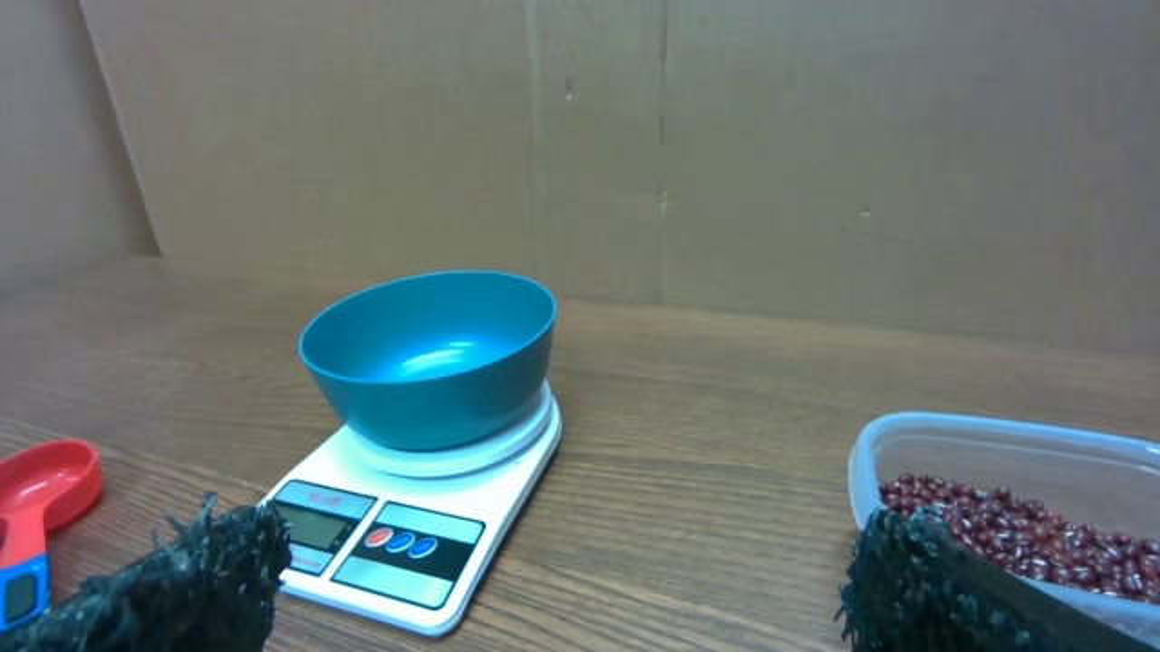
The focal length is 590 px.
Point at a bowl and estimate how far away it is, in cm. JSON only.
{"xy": [425, 352], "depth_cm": 46.3}
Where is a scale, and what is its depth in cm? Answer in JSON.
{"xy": [401, 515], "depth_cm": 34.0}
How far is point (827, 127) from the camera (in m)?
0.525
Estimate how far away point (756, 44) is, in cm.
52.0
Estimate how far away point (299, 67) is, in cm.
69.7
